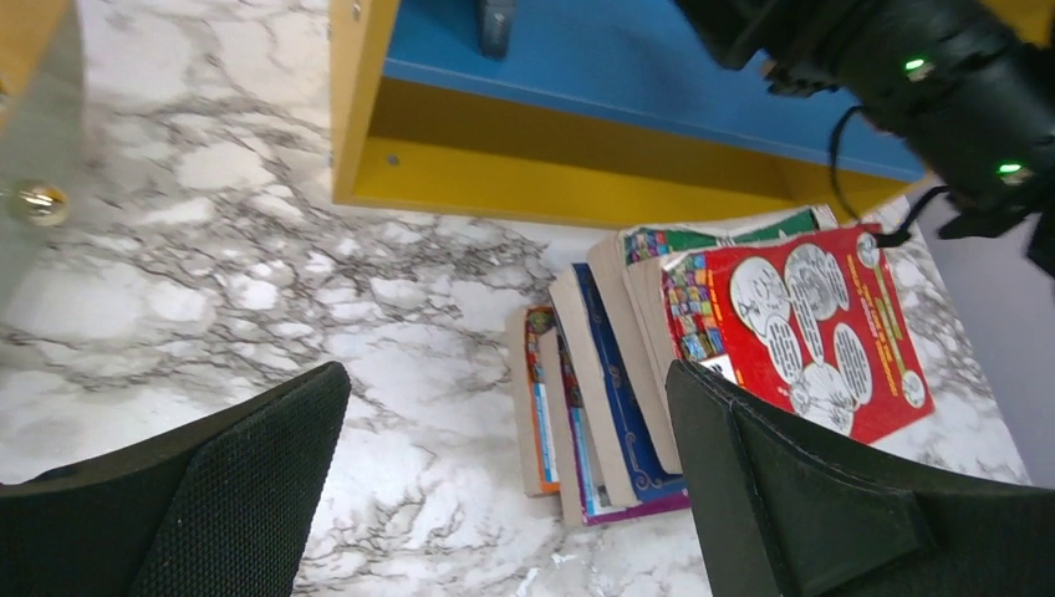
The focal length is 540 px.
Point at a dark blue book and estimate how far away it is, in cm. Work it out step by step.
Pixel: (584, 323)
Opposite edges: (555, 282), (652, 500)
Apparent size = sqrt((652 - 555)**2 + (500 - 282)**2) = 239 px
True size ~ 14.3 cm
Distance = focal length * true size / apparent size = 540 * 14.3 / 239 = 32.3 cm
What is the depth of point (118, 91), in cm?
35.9
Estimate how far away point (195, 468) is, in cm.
8.0
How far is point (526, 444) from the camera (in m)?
0.373
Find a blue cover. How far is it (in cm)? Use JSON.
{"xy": [657, 484], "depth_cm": 30.2}
